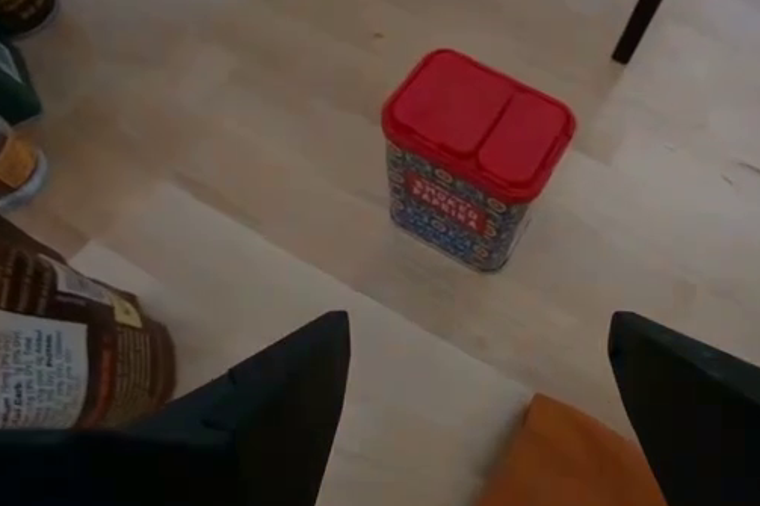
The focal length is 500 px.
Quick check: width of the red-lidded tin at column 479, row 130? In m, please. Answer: I'd estimate 0.065 metres.
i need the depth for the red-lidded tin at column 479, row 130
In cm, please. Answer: 18.1 centimetres or so.
